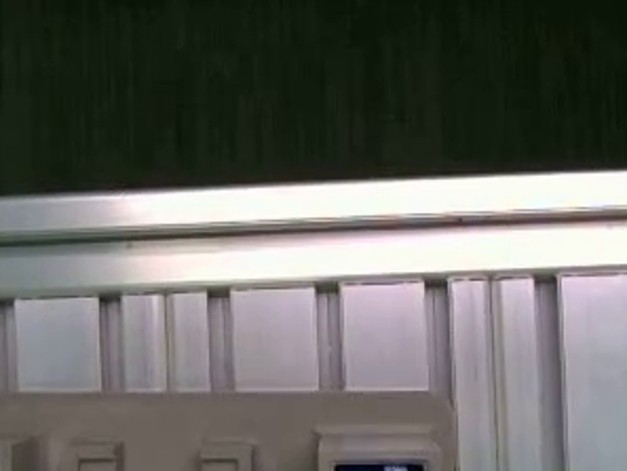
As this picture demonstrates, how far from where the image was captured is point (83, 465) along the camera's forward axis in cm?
28.7

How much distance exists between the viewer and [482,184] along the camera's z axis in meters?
0.306

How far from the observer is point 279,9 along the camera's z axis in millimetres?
1143

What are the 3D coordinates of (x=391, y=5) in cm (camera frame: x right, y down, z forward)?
(10.6, -30.6, 114.2)

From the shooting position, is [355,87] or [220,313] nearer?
[220,313]

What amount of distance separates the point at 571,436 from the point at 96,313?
0.179 metres

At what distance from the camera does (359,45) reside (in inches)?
44.75

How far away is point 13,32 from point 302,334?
982 mm

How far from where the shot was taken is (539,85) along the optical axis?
1127mm

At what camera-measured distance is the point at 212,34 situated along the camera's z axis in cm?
114.1

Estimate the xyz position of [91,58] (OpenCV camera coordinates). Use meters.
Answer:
(-0.293, -0.233, 1.142)

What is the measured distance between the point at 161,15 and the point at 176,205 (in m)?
0.896

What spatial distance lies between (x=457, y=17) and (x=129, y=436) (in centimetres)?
95.5

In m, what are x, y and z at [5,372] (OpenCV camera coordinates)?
(-0.113, 0.050, 0.306)

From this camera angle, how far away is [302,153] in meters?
1.122

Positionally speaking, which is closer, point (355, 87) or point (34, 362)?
point (34, 362)

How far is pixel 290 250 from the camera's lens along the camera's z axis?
0.307 metres

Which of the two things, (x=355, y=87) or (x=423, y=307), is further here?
(x=355, y=87)

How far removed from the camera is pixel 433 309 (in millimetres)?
304

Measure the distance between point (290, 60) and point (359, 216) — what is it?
2.826 feet

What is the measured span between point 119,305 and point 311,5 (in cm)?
90.2
